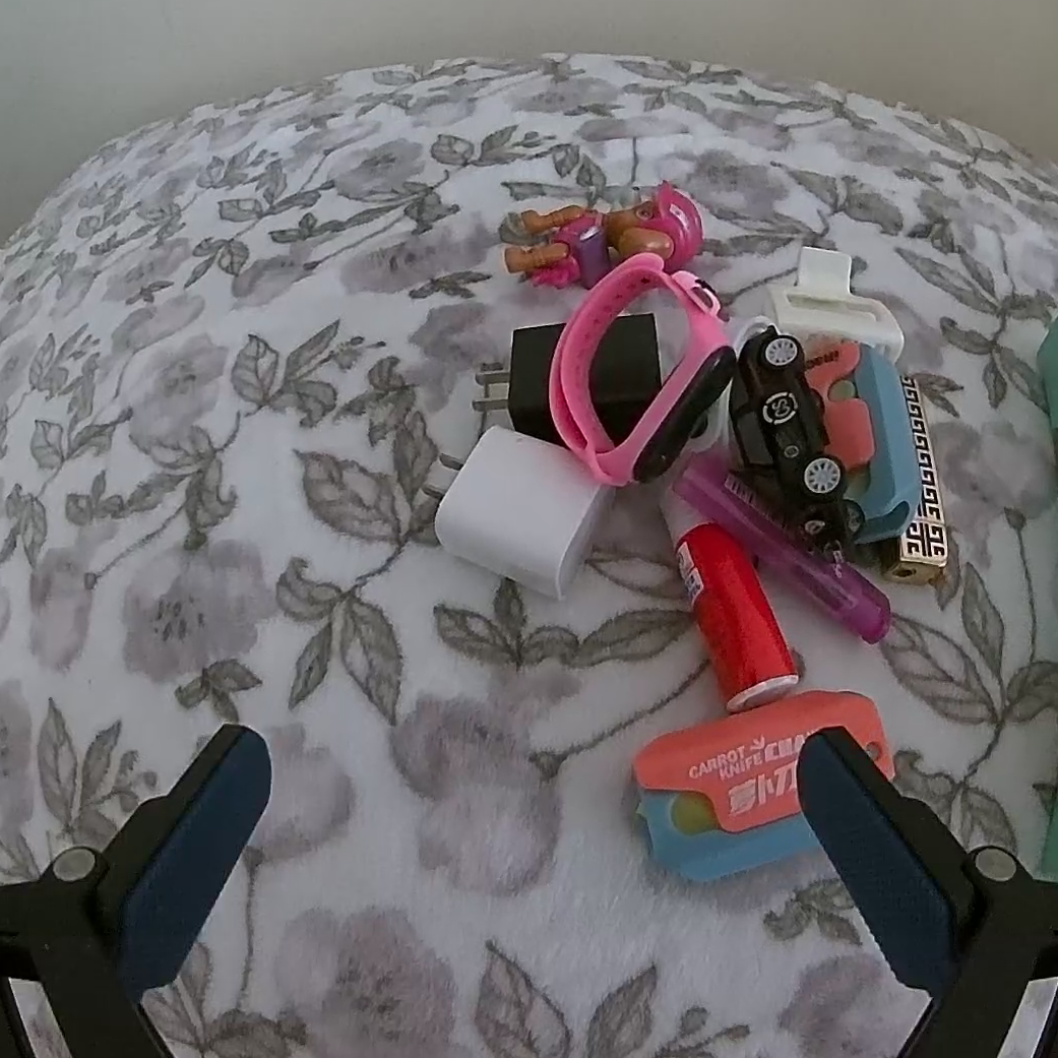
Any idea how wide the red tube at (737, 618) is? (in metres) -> 0.020 metres
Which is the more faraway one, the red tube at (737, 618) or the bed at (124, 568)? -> the bed
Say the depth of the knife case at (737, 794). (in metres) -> 0.145 metres
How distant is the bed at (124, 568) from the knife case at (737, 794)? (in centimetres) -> 24.4 centimetres
